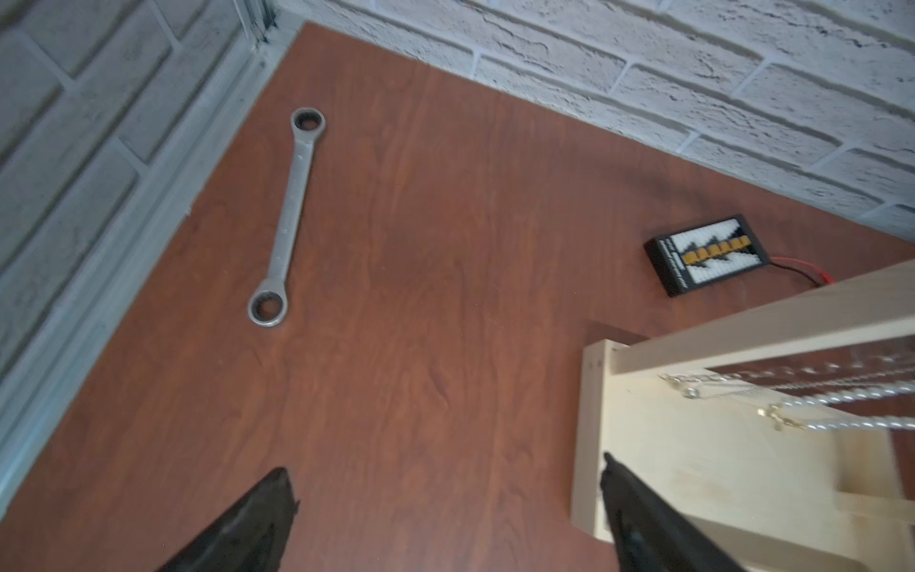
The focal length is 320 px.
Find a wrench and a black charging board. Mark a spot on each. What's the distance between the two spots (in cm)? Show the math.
Wrench: pixel (268, 304), depth ≈ 29.8 cm
Black charging board: pixel (700, 255), depth ≈ 37.3 cm
Gap in the image plane ≈ 46.3 cm
Depth gap = 37.3 - 29.8 = 7.5 cm
Straight-line distance = sqrt(gap in the image plane^2 + depth gap^2) = sqrt(46.3^2 + 7.5^2) = 46.9 cm
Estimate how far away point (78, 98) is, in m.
0.23
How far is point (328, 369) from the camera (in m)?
0.29
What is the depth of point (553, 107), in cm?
46.6
